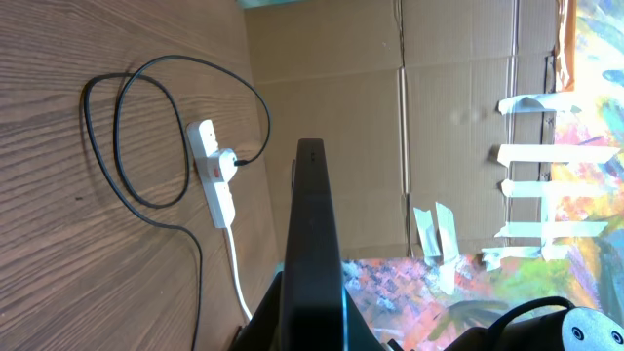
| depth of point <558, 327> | 175 millimetres |
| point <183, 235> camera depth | 494 millimetres |
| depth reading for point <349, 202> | 1012 millimetres |
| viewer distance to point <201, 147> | 535 millimetres |
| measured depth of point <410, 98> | 918 millimetres |
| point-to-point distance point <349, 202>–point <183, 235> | 608 millimetres |
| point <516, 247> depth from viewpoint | 1022 millimetres |
